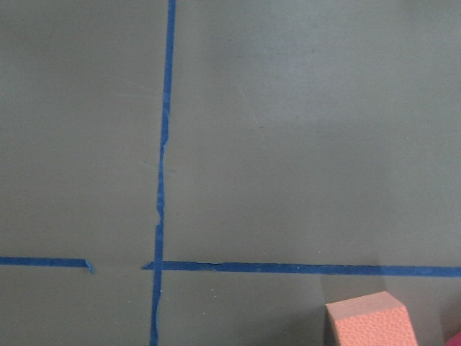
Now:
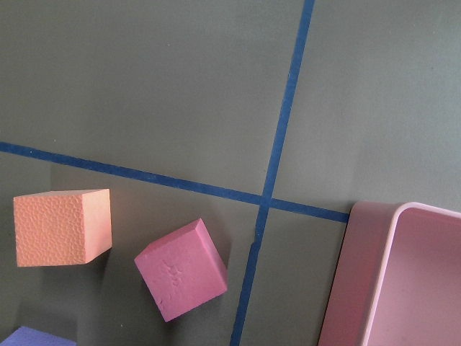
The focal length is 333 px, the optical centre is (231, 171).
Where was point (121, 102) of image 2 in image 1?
[375, 202]
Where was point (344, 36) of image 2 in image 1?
out of view
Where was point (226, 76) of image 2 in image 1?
out of view
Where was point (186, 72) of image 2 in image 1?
[432, 160]
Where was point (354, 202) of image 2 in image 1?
out of view
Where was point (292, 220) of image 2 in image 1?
out of view
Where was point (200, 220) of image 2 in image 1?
out of view
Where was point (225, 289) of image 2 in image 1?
out of view
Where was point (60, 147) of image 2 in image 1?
[325, 257]
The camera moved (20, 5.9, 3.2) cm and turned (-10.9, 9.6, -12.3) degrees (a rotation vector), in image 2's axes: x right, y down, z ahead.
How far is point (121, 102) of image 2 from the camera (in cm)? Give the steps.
In image 1: (375, 202)
Lens distortion: small
Without the rotation = (375, 202) rotated by (10.9, -9.6, 12.3) degrees = (310, 161)
Parallax in x = 310 - 121 = 189 px
Pixels from centre = 310 - 231 = 79 px
Depth = (focal length * move right - pixels from centre * move ahead) / parallax = (333 * 20 - 79 * 3.2) / 189 = (6660 - 252.8) / 189 = 6407.2 / 189 = 33.9 cm
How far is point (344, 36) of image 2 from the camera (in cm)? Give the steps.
In image 1: out of view, so can't triangulate
Estimated depth ≈ 33.8 cm
